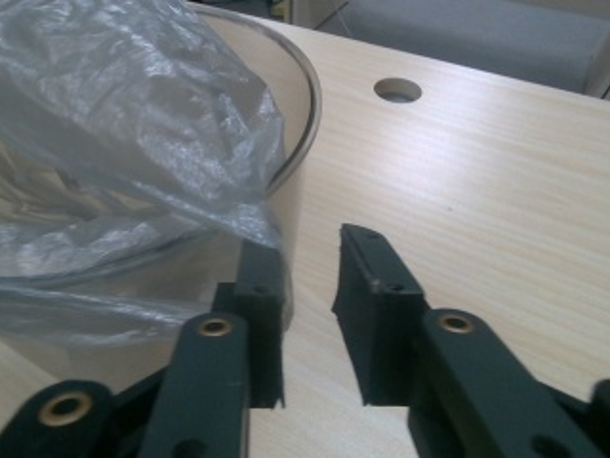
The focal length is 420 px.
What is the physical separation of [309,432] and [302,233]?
13.9 centimetres

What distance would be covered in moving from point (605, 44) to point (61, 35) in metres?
2.072

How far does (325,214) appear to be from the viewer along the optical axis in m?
0.326

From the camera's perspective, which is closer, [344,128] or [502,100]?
[344,128]

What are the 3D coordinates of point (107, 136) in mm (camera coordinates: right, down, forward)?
(-68, -32, 136)

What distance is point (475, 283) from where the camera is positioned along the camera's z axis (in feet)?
0.957

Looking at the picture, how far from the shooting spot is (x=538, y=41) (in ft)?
6.430

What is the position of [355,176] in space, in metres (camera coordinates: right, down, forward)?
(0.042, -0.045, 0.358)

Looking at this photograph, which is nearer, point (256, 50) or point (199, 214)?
point (199, 214)

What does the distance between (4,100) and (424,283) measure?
255 millimetres

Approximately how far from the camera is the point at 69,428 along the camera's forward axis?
49mm

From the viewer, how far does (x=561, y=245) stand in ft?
1.043

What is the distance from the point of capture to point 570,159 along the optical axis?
384mm

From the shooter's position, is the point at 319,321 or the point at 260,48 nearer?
the point at 260,48

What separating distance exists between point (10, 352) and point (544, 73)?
6.715ft

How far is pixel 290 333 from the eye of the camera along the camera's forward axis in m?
0.260

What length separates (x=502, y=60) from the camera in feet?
6.040

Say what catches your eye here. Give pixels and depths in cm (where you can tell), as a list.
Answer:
- container wall (286,212)
- bag (60,115): 14.3 cm
